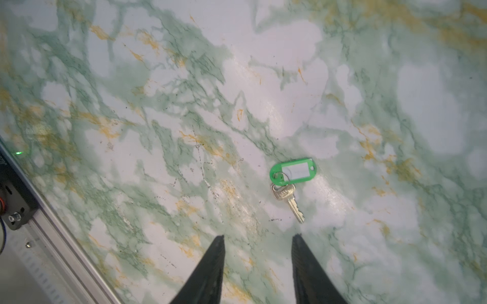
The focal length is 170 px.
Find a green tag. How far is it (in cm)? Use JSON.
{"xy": [296, 171], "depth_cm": 17.9}
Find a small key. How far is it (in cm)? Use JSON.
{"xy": [283, 193], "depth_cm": 18.8}
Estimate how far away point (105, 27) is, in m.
0.20
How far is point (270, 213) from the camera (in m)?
0.20
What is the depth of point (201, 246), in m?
0.22
